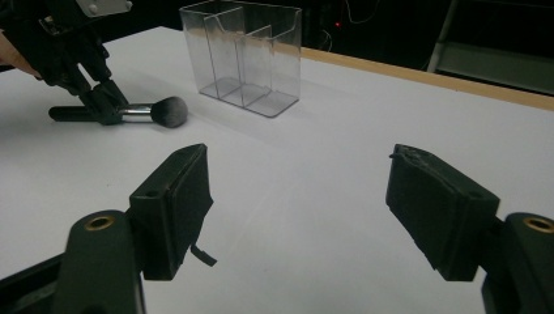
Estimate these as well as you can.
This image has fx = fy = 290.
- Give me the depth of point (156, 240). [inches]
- 2.7 inches.
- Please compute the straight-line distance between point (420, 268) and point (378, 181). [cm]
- 7.8 centimeters.
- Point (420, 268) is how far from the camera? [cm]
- 17.4 centimeters.
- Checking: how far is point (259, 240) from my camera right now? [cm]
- 19.6 centimeters.
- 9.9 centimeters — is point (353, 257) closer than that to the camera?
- No.
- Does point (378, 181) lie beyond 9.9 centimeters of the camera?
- Yes.
